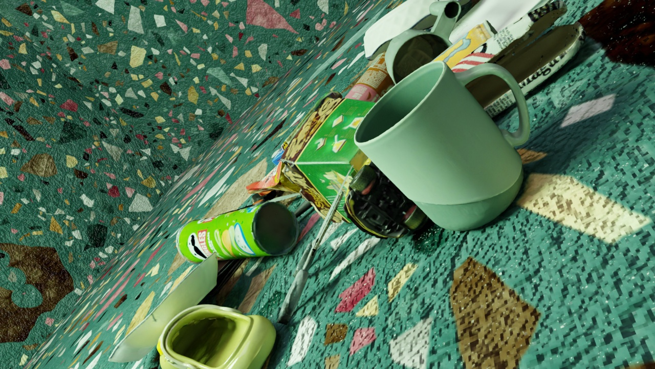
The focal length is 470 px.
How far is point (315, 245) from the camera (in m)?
0.441
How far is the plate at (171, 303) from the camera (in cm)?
64.7
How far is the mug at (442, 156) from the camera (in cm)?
34.5
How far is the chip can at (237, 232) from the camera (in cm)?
67.4
